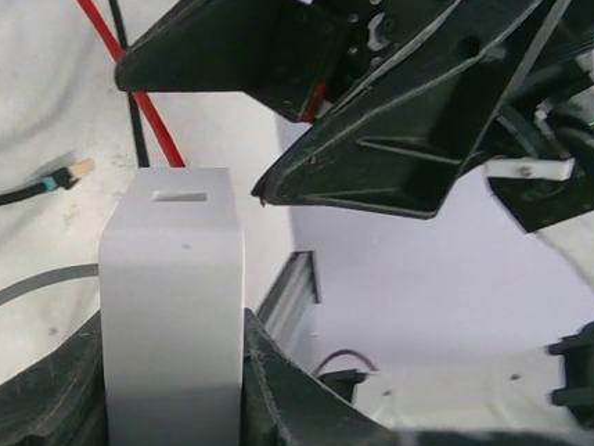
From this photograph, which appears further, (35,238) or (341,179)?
(35,238)

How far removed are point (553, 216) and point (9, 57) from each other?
324 millimetres

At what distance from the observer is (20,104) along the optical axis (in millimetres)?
341

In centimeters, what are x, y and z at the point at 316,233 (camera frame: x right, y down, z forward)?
(2.5, 1.6, 90.7)

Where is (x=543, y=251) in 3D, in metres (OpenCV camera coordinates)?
(0.314, 0.038, 0.834)

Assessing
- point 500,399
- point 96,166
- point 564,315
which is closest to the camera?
point 96,166

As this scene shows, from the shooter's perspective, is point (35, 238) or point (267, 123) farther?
point (267, 123)

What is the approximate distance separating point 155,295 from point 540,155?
0.918 feet

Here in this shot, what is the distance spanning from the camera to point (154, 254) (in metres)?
0.088

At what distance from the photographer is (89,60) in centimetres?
40.6

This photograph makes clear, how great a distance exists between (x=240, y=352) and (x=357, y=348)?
2.996 feet

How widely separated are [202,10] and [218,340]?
0.190m

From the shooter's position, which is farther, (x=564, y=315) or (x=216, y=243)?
(x=564, y=315)

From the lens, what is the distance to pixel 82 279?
1.305 ft

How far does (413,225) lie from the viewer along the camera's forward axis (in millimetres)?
862

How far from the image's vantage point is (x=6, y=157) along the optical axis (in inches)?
12.94

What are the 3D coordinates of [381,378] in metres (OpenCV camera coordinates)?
(0.082, 0.156, 0.613)

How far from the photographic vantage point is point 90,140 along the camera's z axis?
0.408m

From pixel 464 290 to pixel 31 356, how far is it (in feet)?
2.196

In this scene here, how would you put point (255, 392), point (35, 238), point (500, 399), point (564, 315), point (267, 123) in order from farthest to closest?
point (564, 315) > point (267, 123) > point (500, 399) > point (35, 238) > point (255, 392)

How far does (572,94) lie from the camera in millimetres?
317

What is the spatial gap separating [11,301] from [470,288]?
0.686m

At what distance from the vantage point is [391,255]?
0.893 meters
